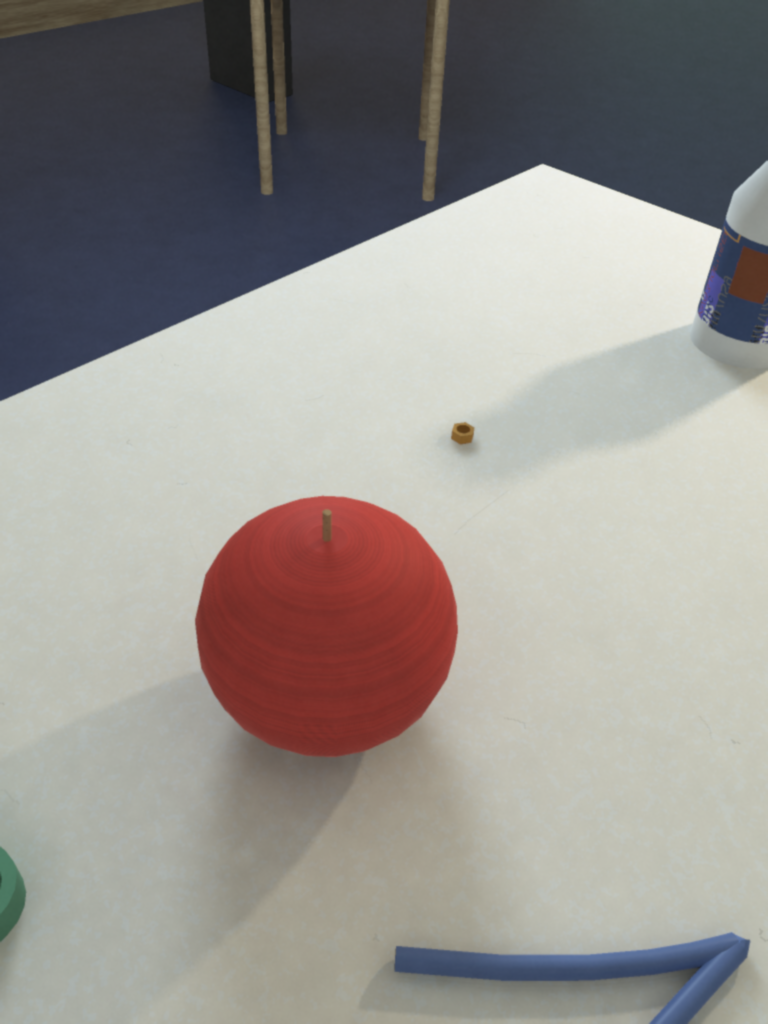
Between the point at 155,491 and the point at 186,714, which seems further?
the point at 155,491

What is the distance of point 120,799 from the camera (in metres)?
0.27

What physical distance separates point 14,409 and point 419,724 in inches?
9.75

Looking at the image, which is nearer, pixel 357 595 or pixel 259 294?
pixel 357 595

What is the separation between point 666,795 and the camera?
0.28m

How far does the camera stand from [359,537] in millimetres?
252

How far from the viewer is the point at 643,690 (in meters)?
0.31

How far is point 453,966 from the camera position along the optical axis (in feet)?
0.76

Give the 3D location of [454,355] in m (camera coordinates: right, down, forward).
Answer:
(0.037, -0.081, 0.457)

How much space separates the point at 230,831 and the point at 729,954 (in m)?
0.14

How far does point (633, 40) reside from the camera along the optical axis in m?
3.12

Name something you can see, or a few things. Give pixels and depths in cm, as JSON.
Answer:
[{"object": "nut", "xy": [462, 433], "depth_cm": 40.1}]

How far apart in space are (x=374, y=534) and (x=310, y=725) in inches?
2.22

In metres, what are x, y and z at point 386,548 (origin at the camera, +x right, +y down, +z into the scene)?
(0.001, 0.010, 0.251)

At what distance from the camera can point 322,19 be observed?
10.397ft

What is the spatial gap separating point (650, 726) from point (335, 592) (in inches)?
5.03

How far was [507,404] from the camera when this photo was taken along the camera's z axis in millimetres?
427

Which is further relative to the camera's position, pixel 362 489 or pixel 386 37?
pixel 386 37
